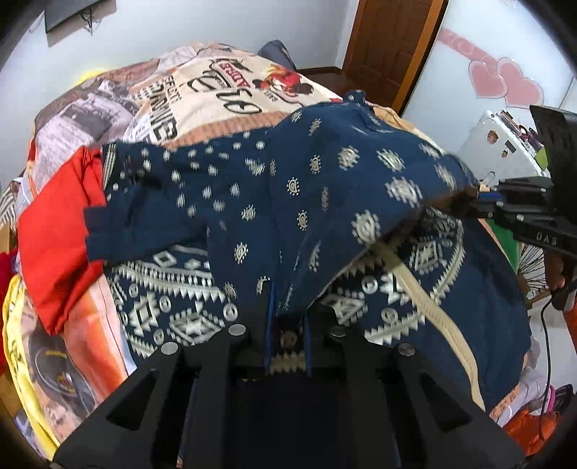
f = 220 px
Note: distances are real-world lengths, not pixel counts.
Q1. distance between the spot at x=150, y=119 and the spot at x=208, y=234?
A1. Roughly 28.0 cm in a straight line.

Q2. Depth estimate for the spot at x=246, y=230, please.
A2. About 17.0 cm from the camera.

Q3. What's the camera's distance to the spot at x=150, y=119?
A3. It's about 29.0 cm away.

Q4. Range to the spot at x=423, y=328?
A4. Approximately 11.9 cm.

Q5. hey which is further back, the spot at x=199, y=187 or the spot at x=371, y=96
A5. the spot at x=371, y=96

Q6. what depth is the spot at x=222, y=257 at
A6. Roughly 16.5 cm from the viewpoint.

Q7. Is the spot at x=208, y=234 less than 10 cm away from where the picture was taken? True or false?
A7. false

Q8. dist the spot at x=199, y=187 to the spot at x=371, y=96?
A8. About 206.4 cm apart.

